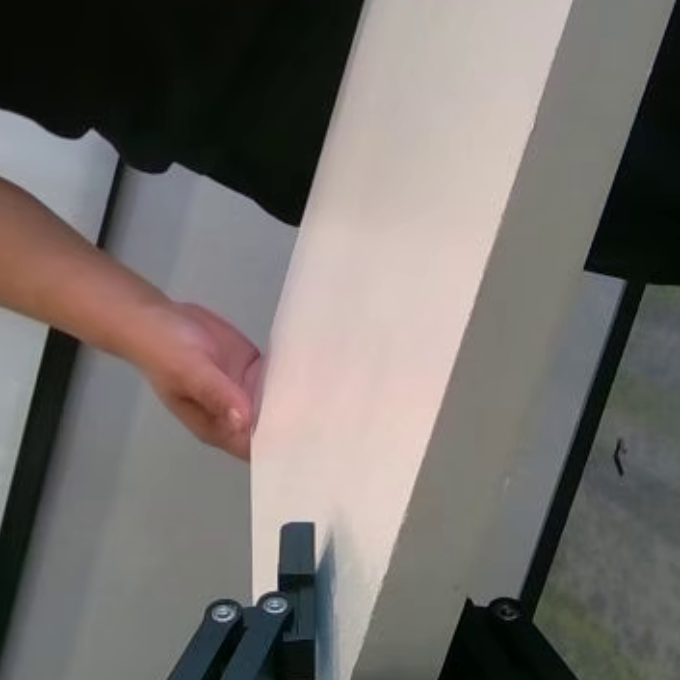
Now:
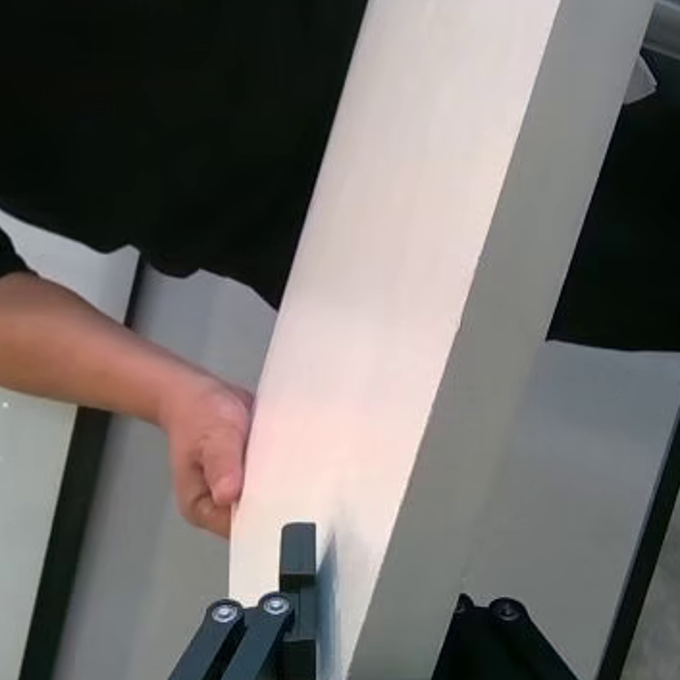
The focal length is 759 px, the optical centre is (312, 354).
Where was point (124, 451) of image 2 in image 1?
[93, 363]
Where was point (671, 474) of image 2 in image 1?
[596, 399]
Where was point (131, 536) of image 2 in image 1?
[99, 444]
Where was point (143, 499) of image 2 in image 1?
[111, 409]
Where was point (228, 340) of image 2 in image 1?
[194, 260]
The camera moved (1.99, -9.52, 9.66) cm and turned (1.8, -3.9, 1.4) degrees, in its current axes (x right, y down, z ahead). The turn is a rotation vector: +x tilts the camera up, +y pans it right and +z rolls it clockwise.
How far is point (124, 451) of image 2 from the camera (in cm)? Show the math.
Same point in image 1: (93, 363)
Lens distortion: small
With the camera's turn undone = (93, 363) rotated by (-1.8, 3.9, -1.4) degrees = (148, 391)
Shift in y = 391 - 451 = -60 px
Pixels from centre = 391 - 354 = 37 px
Depth = (focal length × move down - pixels from centre × move ahead) / shift = (759 × (-9.52) - 37 × 9.66) / (-60) = (-7225.68 - 357.42) / (-60) = -7583.1 / (-60) = 126.4 cm
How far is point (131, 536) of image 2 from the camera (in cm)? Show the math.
Same point in image 1: (99, 444)
Lens distortion: small
With the camera's turn undone = (99, 444) rotated by (-1.8, 3.9, -1.4) degrees = (155, 471)
Shift in y = 471 - 536 = -65 px
Pixels from centre = 471 - 354 = 117 px
Depth = (focal length × move down - pixels from centre × move ahead) / shift = (759 × (-9.52) - 117 × 9.66) / (-65) = (-7225.68 - 1130.22) / (-65) = -8355.9 / (-65) = 128.6 cm
